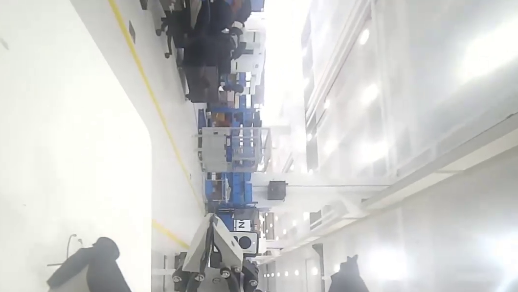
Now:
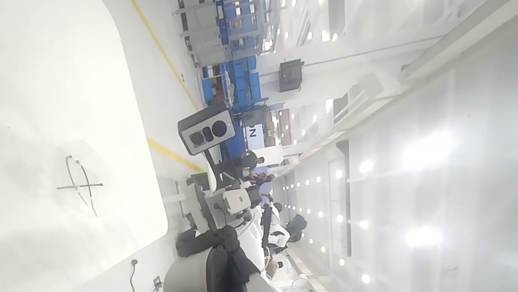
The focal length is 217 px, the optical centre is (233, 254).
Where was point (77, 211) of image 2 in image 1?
hidden
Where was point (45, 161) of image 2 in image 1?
[47, 237]
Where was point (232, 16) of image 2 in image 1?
[236, 146]
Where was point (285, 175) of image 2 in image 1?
[267, 264]
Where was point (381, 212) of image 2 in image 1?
out of view
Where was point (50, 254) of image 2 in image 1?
out of view
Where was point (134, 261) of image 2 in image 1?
out of view
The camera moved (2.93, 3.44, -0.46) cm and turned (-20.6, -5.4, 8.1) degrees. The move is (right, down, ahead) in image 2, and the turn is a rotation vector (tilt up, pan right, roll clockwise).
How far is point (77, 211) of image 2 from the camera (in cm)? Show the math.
In image 1: hidden, so can't triangulate
Depth by eye: about 37.1 cm
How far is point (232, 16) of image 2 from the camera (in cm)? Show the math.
In image 1: (236, 146)
Lens distortion: small
With the camera's turn undone = (236, 146) rotated by (20.6, 5.4, -8.1) degrees = (234, 20)
Shift in y = 20 - 16 = 4 px, too small to triangulate
Depth by eye: about 390.6 cm
